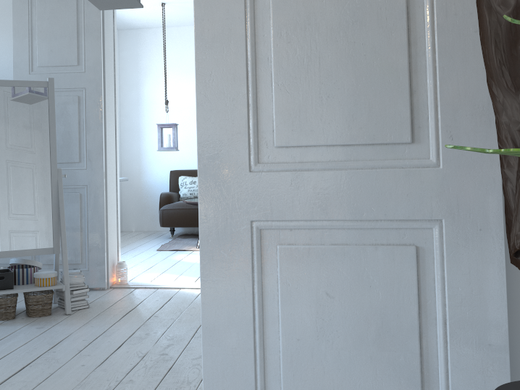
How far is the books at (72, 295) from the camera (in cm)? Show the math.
Opposite edges: (56, 294), (88, 291)
True size: about 21.0 cm
Apparent size = sqrt((88 - 56)^2 + (294 - 291)^2) = 32 px
Focal length: about 640 px
Distance = focal length * true size / apparent size = 640 * 21.0 / 32 = 420.0 cm
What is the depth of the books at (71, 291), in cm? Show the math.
Opposite edges: (56, 293), (89, 289)
True size: about 21.4 cm
Apparent size = sqrt((89 - 56)^2 + (293 - 289)^2) = 33 px
Distance = focal length * true size / apparent size = 640 * 21.4 / 33 = 415.0 cm
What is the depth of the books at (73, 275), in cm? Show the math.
Opposite edges: (59, 276), (82, 272)
True size: about 15.1 cm
Apparent size = sqrt((82 - 59)^2 + (276 - 272)^2) = 23 px
Distance = focal length * true size / apparent size = 640 * 15.1 / 23 = 420.2 cm
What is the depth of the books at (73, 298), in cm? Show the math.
Opposite edges: (54, 297), (88, 297)
True size: about 21.9 cm
Apparent size = 88 - 54 = 34 px
Distance = focal length * true size / apparent size = 640 * 21.9 / 34 = 412.2 cm
